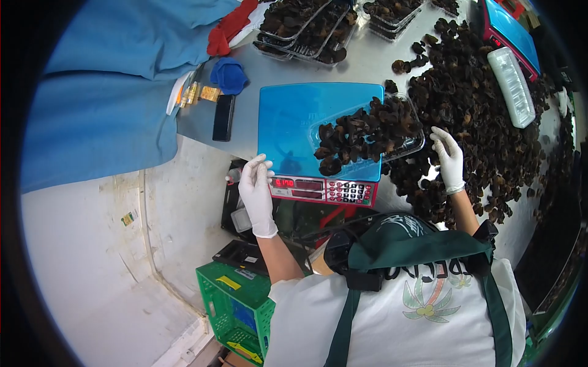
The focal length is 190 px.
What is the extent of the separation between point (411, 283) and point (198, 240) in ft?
4.534

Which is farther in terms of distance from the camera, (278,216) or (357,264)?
(278,216)

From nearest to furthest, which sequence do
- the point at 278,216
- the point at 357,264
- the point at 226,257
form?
the point at 357,264 → the point at 226,257 → the point at 278,216

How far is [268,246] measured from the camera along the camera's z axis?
13.19 inches

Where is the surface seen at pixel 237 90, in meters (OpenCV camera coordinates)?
(-0.232, -0.314, 0.529)

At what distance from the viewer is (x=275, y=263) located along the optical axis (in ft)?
1.122

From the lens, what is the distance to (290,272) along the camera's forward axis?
349 mm

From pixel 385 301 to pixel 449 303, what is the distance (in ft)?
0.275

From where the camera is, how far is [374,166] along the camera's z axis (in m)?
0.389

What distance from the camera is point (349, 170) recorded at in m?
0.393

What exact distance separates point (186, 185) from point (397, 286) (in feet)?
3.606

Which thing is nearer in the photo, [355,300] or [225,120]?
[355,300]

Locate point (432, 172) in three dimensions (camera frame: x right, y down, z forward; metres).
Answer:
(0.350, -0.041, 0.442)

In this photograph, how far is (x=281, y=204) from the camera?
1.489 meters

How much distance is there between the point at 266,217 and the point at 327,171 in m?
0.155

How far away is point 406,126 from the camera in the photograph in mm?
328

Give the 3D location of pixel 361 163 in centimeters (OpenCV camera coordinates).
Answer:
(11.4, -5.0, 38.9)

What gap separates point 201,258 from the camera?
45.65 inches

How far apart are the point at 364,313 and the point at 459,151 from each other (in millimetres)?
349

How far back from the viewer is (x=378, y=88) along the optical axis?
1.157 ft

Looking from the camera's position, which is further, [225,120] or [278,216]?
[278,216]

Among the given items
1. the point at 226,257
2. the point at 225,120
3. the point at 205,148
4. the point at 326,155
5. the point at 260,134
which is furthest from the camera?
the point at 205,148

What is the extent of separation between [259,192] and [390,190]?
1.167 ft
